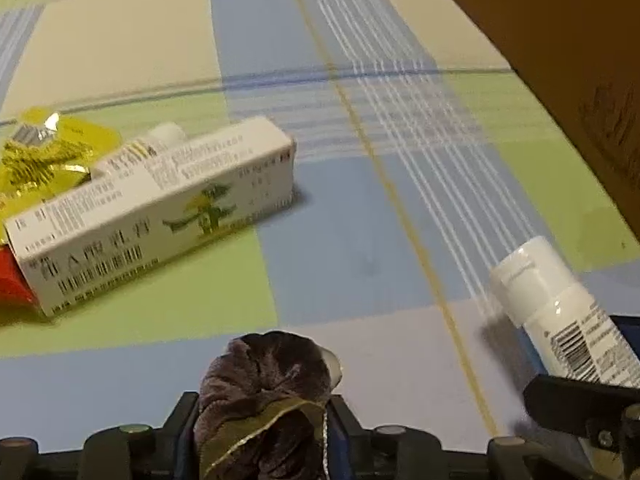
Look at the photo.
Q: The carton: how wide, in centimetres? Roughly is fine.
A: Best guess: 4 centimetres.
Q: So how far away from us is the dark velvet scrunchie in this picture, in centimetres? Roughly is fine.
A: Somewhere near 13 centimetres.
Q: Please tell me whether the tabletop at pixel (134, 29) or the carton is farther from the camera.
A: The tabletop is the more distant one.
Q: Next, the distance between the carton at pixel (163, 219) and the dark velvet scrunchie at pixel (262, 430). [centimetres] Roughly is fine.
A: Looks like 11 centimetres.
